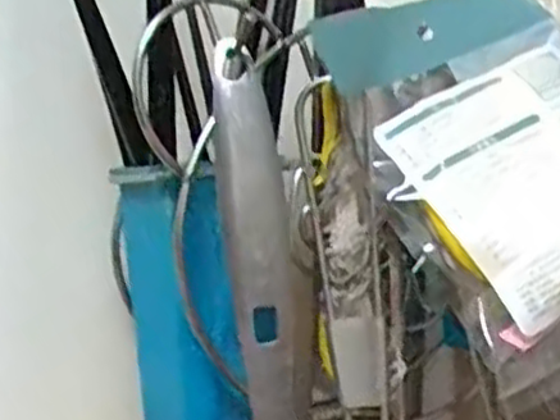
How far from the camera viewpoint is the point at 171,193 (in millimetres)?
372

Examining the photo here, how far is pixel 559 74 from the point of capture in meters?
0.405

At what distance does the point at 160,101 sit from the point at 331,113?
0.073 metres

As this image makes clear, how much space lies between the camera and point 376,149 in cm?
37.9

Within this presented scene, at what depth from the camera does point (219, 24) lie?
0.378 m

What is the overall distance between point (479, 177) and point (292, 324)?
98mm

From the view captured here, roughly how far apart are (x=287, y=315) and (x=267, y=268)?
0.075 feet

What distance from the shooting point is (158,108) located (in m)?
0.385

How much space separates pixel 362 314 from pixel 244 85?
11.1cm

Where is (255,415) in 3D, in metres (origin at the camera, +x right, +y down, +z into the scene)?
(-0.010, 0.085, 0.376)

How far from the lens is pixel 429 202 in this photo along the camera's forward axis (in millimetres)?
366

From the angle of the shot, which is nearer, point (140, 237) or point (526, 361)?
point (526, 361)

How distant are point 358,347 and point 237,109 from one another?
116mm

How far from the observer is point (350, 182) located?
390mm

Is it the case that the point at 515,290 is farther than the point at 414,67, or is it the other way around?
the point at 414,67

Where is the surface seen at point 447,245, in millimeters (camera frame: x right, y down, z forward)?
(68, 14, 363)

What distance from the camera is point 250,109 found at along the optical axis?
37.1cm

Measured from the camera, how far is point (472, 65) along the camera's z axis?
412 millimetres

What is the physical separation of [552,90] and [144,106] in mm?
179

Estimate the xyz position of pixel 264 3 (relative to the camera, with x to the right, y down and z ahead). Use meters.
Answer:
(-0.007, -0.090, 0.395)

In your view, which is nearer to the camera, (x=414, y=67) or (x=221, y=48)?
(x=221, y=48)
